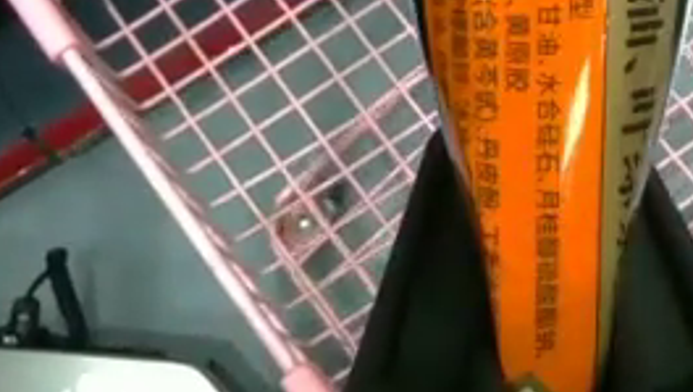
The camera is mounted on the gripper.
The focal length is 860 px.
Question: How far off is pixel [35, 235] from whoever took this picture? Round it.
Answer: About 43 in.

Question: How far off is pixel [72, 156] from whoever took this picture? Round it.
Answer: About 43 in.

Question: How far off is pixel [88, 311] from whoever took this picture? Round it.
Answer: About 43 in.

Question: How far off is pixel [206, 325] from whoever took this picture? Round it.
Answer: About 43 in.

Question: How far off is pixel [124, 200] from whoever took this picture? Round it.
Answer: About 43 in.

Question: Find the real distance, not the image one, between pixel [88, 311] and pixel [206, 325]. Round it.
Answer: About 6 in.

